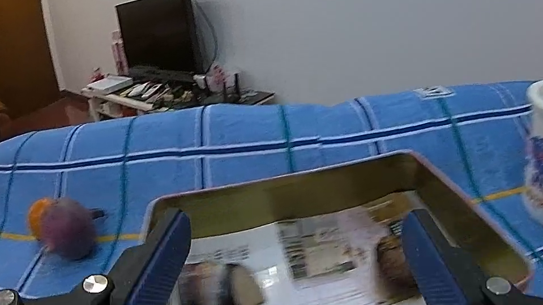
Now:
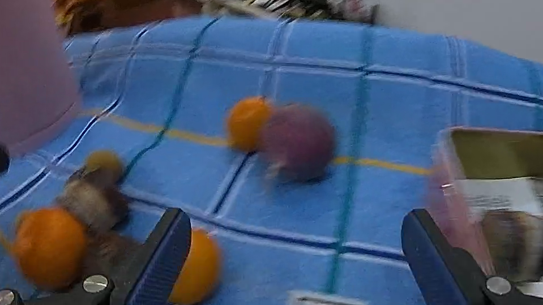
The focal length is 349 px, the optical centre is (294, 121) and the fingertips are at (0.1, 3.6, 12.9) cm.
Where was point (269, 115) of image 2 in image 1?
[43, 211]
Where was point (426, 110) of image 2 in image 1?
[175, 181]
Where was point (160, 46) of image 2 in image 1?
out of view
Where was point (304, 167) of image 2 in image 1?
[64, 249]
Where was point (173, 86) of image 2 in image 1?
[4, 196]
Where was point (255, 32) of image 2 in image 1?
[54, 142]
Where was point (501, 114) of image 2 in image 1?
[248, 167]
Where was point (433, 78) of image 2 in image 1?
[180, 152]
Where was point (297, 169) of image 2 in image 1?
[61, 251]
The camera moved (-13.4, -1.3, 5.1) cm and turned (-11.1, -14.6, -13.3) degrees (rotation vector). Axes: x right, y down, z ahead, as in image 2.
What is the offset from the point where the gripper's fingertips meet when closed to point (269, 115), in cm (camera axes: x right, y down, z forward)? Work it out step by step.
Same point in image 1: (43, 211)
Lens distortion: too large to triangulate
Depth ≈ 23.0 cm
Right of the camera = (x - centre x) * depth / focal length = (269 - 294) * 23.0 / 349 = -1.6 cm
Down from the camera = (y - centre y) * depth / focal length = (115 - 121) * 23.0 / 349 = -0.4 cm
From the fingertips = (right, down, depth) - fingertips = (-1.6, -0.4, 23.0) - (0.1, 3.6, 12.9) = (-1.7, -4.0, 10.1) cm
Between the fingers? no
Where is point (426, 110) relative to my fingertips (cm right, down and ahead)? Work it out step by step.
Same point in image 1: (175, 181)
Lens distortion: too large to triangulate
Depth ≈ 25.9 cm
Right of the camera ≈ 10.3 cm
Down from the camera ≈ -0.9 cm
From the fingertips = (right, down, depth) - fingertips = (10.3, -0.9, 25.9) - (0.1, 3.6, 12.9) = (10.2, -4.5, 13.0) cm
Between the fingers? no
